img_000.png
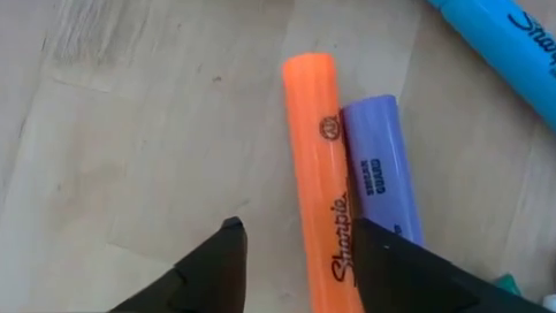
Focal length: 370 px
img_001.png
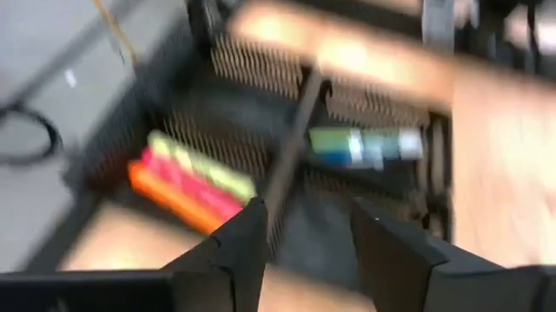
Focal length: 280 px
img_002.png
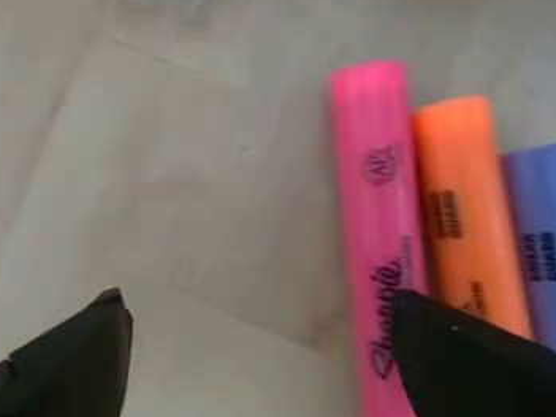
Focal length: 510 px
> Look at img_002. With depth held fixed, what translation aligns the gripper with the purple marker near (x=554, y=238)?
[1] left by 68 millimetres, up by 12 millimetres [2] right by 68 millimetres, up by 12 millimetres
2
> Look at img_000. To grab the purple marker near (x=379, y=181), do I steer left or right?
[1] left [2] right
2
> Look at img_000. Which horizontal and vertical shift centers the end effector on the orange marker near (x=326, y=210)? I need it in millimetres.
Right by 10 millimetres, up by 3 millimetres
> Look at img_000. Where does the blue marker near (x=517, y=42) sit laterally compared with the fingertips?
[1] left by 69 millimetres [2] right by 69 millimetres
2
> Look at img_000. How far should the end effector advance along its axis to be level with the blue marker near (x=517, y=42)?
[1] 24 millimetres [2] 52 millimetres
1
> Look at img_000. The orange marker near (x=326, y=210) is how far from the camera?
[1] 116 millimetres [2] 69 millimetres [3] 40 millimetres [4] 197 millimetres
1
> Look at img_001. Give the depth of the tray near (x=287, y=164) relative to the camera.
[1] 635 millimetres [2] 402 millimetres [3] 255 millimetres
3
